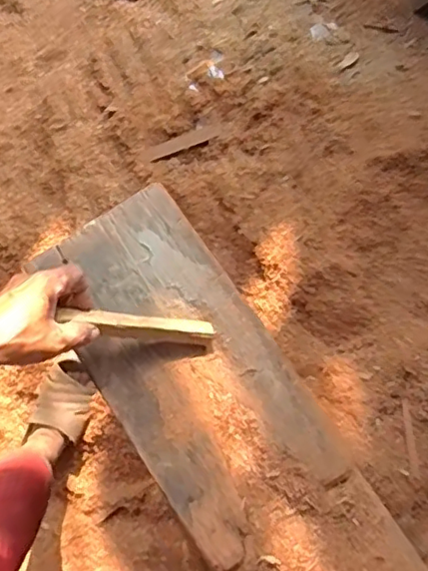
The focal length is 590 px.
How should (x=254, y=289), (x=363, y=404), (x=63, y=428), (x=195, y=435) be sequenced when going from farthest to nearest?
(x=63, y=428)
(x=254, y=289)
(x=363, y=404)
(x=195, y=435)

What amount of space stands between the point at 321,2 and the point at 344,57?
0.684ft

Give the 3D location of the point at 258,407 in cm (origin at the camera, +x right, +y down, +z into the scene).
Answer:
(4.7, 12.7, 65.2)

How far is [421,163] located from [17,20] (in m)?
1.178

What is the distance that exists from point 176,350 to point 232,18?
841mm

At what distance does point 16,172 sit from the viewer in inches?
52.46

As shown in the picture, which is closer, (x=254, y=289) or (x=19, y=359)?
(x=19, y=359)

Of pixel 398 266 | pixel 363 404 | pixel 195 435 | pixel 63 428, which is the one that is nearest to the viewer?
pixel 195 435

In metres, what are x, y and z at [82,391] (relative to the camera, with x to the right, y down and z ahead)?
(-0.266, 0.209, 1.211)

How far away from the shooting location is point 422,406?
2.726 feet

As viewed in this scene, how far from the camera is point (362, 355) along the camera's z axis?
0.886 m

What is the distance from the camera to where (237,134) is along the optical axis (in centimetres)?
109.7

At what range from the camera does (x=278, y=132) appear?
3.439ft

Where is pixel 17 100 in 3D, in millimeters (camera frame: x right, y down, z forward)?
(-491, -463, 1420)

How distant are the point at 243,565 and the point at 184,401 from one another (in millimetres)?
171

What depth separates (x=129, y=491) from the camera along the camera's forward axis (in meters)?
1.254

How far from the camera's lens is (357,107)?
985 mm

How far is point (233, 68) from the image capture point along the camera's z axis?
1118 mm

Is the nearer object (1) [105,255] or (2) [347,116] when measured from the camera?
(1) [105,255]

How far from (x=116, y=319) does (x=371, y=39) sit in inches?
30.13

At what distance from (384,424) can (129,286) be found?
40.2cm

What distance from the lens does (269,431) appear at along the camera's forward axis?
0.651 m
